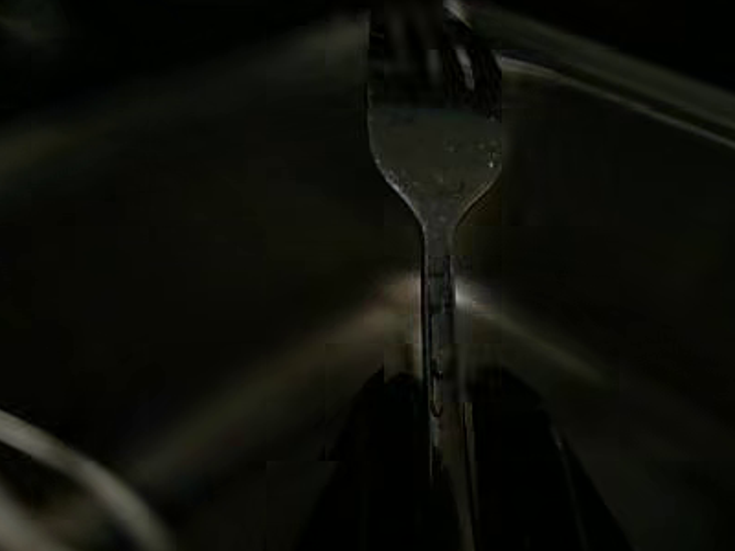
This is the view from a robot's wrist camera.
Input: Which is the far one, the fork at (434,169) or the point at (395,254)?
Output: The point at (395,254).
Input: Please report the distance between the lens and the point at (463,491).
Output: It's roughly 0.080 m from the lens.
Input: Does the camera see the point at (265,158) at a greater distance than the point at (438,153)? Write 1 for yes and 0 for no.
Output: 1
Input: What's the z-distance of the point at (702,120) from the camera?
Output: 0.403 m or so.
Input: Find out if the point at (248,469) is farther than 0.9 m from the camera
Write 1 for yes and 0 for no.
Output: 0
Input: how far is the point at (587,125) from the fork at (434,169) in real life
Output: About 0.347 m, straight-line.
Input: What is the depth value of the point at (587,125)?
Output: 0.443 m, roughly.
